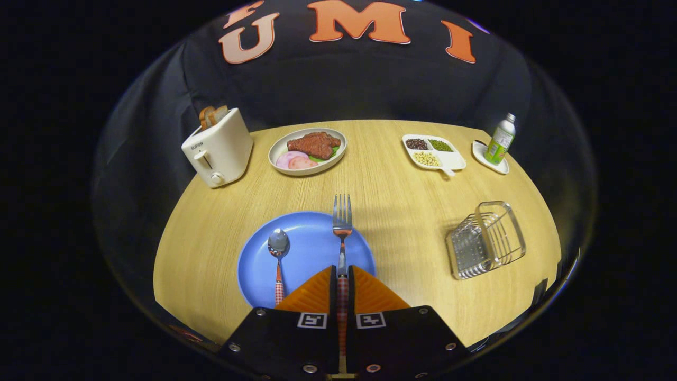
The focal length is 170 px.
In camera coordinates, the wooden table near (401, 211) has a depth of thirty centimetres.
In camera coordinates, pixel (303, 182) has a depth of thirty-six centimetres.
In camera coordinates, pixel (381, 179) has a depth of thirty-five centimetres.
